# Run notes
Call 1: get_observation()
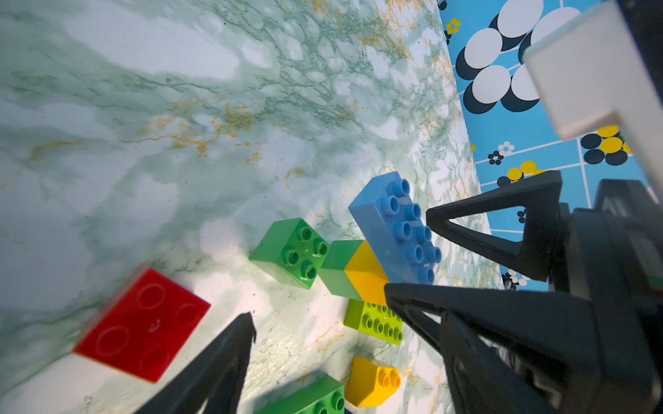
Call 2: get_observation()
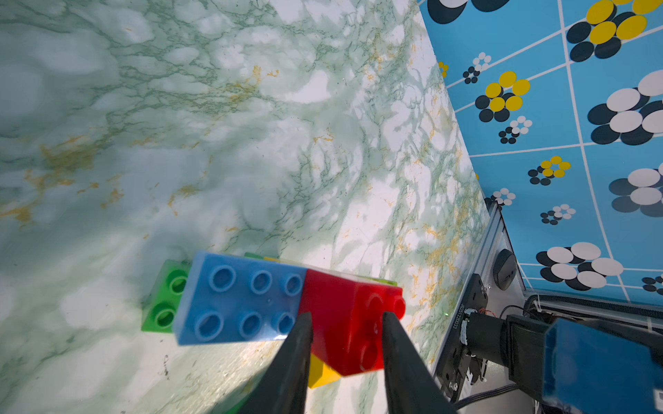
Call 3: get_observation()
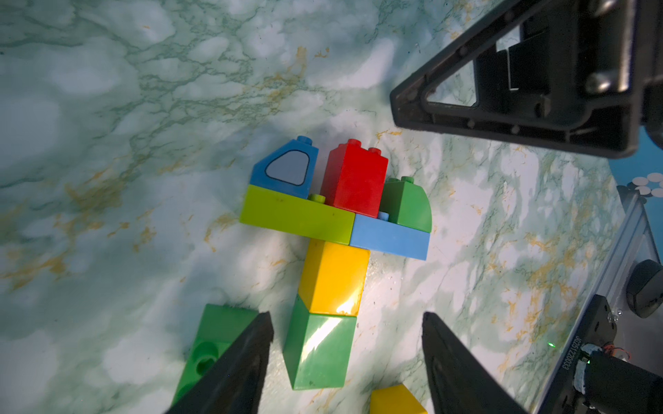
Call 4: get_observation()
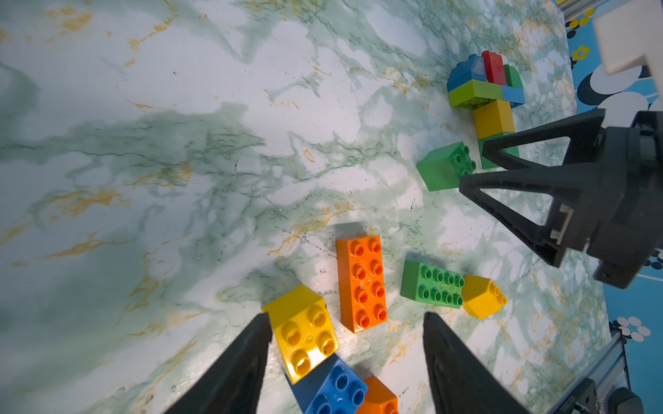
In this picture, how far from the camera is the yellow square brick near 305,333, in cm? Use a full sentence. The distance between the camera and the yellow square brick near 305,333 comes out to 13.3 centimetres.
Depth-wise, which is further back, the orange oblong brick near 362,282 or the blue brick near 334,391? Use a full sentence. Comparing the orange oblong brick near 362,282 with the blue brick near 334,391, the object at greater depth is the orange oblong brick.
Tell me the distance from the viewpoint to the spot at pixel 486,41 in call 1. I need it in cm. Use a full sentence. The distance between the lens and the spot at pixel 486,41 in call 1 is 52.6 centimetres.
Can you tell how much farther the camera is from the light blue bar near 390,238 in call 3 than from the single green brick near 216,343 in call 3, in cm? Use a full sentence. Along the viewing axis, the light blue bar near 390,238 in call 3 lies beyond the single green brick near 216,343 in call 3 by 5.4 centimetres.
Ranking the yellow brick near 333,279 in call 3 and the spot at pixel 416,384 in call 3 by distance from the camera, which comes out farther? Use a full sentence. Of the yellow brick near 333,279 in call 3 and the spot at pixel 416,384 in call 3, the one with the larger depth is the spot at pixel 416,384 in call 3.
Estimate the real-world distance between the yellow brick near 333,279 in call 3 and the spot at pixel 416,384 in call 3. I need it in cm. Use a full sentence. The yellow brick near 333,279 in call 3 and the spot at pixel 416,384 in call 3 sit about 13.9 centimetres from each other.
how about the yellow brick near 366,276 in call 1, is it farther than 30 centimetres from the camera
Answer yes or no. no
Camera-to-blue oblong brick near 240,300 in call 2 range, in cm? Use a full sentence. From the lens, the blue oblong brick near 240,300 in call 2 is about 9.4 centimetres away.
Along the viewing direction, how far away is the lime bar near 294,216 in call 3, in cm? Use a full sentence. The depth at the lime bar near 294,216 in call 3 is 13.1 centimetres.
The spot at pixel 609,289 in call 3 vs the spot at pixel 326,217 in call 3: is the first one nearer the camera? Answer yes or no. no
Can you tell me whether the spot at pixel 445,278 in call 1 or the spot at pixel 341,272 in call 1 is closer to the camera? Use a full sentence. Comparing the spot at pixel 445,278 in call 1 and the spot at pixel 341,272 in call 1, the smaller distance from the camera belongs to the spot at pixel 341,272 in call 1.
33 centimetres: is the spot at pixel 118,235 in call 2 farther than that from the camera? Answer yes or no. no
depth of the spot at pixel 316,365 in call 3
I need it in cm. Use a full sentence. The distance between the lens and the spot at pixel 316,365 in call 3 is 13.3 centimetres.
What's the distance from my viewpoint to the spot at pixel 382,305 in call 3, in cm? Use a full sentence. The picture puts the spot at pixel 382,305 in call 3 at a depth of 18.6 centimetres.
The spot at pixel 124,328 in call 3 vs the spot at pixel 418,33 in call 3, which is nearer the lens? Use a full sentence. Out of the spot at pixel 124,328 in call 3 and the spot at pixel 418,33 in call 3, closest to the camera is the spot at pixel 124,328 in call 3.
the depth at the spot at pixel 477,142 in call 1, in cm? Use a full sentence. The estimated depth of the spot at pixel 477,142 in call 1 from the camera is 57.7 centimetres.
